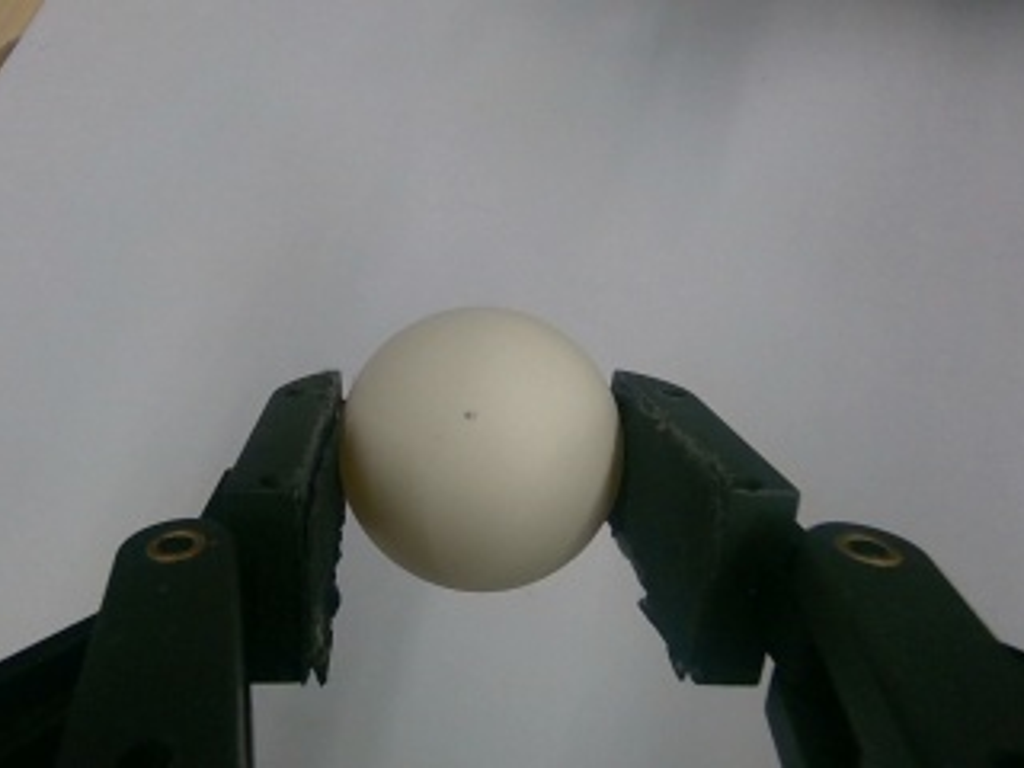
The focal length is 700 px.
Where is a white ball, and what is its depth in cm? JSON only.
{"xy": [478, 443], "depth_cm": 7.3}
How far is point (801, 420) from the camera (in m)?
0.254
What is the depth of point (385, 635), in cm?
24.1
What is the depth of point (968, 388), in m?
0.253
